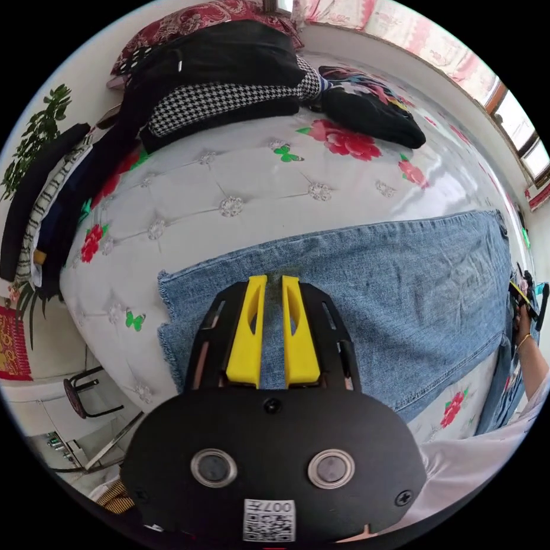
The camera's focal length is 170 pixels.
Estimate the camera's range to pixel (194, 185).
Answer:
0.231 m.
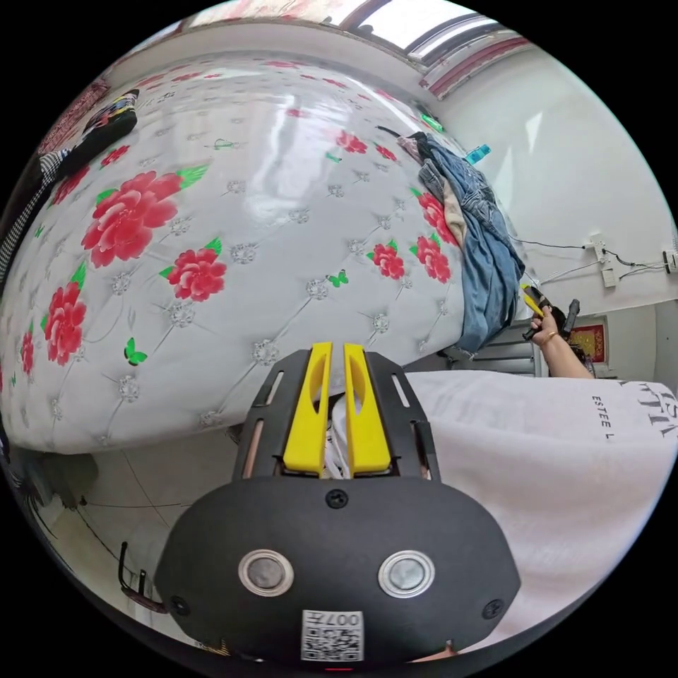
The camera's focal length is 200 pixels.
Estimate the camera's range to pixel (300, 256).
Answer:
0.308 m.
